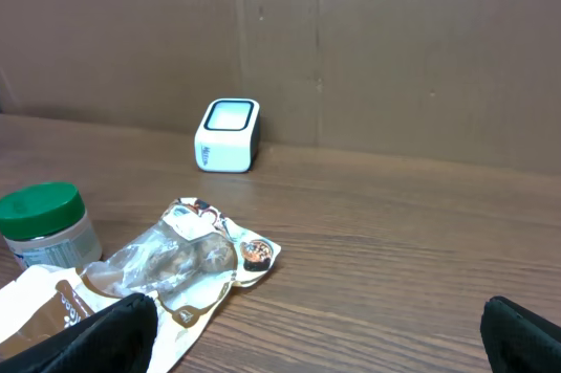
On a slide of this picture viewed from its printed side, which way from the round green lid at (43, 209) is the packet at (196, 256), right or left?
Options: left | right
-> right
To slide the packet at (196, 256) until it touches the round green lid at (43, 209), which way, left or right, must the packet at (196, 256) be pushed as seen in the image?
Options: left | right
-> left
